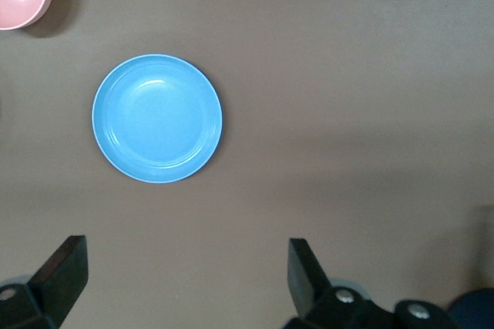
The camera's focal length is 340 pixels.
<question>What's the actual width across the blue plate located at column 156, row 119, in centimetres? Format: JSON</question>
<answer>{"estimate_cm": 19.8}</answer>
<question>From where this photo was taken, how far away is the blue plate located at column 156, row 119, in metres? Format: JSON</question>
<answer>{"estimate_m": 0.536}</answer>
